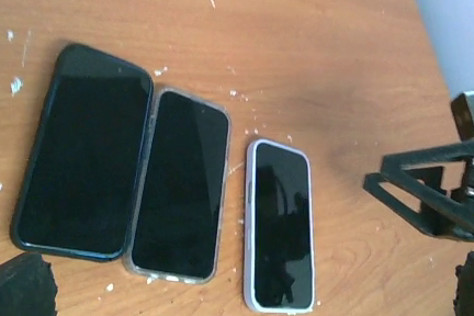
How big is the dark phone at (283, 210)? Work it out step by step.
Physical span: about 14.5 cm
Edges: (283, 147), (283, 307)
Span in the image = 307 - 147 = 160 px
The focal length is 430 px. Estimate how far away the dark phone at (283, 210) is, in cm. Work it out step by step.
Distance = focal length * physical span / span in the image = 430 * 14.5 / 160 = 39.0 cm
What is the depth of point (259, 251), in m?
0.367
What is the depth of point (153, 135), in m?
0.338
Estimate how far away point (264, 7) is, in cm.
49.6
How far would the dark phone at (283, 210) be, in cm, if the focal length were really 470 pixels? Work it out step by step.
Distance = focal length * physical span / span in the image = 470 * 14.5 / 160 = 42.6 cm
